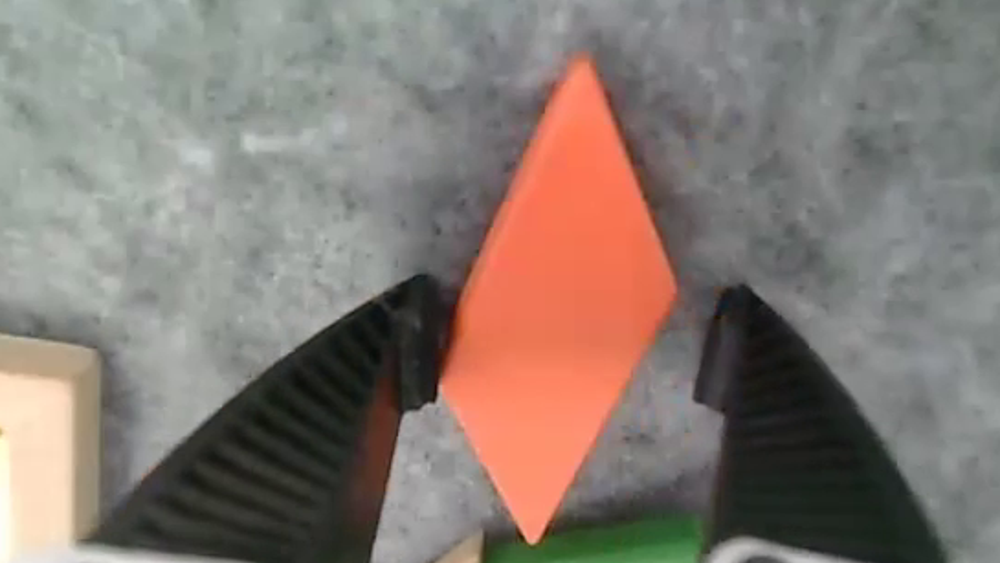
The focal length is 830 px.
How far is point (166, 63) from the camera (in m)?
0.10
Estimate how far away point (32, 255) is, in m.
0.12
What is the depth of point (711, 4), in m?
0.10
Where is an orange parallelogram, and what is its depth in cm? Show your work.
Position in the image: (551, 230)
Opposite edges: (475, 259), (653, 343)
Span in the image = sqrt((653 - 475)^2 + (343 - 259)^2) = 197 px
Actual span ≈ 2.6 cm
Distance = focal length * actual span / span in the image = 830 * 2.6 / 197 = 11.0 cm
